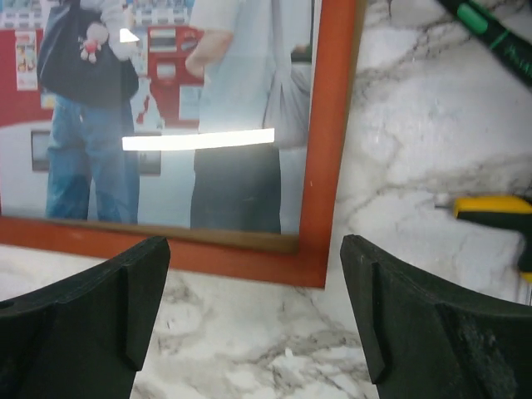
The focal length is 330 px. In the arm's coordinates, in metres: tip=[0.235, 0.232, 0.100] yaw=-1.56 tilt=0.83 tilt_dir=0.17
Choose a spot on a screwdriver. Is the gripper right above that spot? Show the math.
Screwdriver: at (509, 212)
Going straight down, the gripper lands at: (279, 222)
Offset right in the picture ≈ 0.143 m
Offset up in the picture ≈ 0.008 m
Picture right, in the arm's axes = (cos(yaw), sin(yaw)) = (cos(-1.56), sin(-1.56)) = (0.011, -1.000)
Picture up, in the arm's axes = (-sin(yaw), cos(yaw)) = (1.000, 0.011)
Move = offset right × picture right + offset up × picture up = 0.143 × (0.011, -1.000) + 0.008 × (1.000, 0.011) = (0.010, -0.143) m
Target = tip + move = (0.235, 0.232) + (0.010, -0.143) = (0.245, 0.089) m
Distance to move = √(0.010² + (-0.143)²) = 0.143 m
Lined up (within 0.02 m)? 0.143 ≥ 0.02, so no
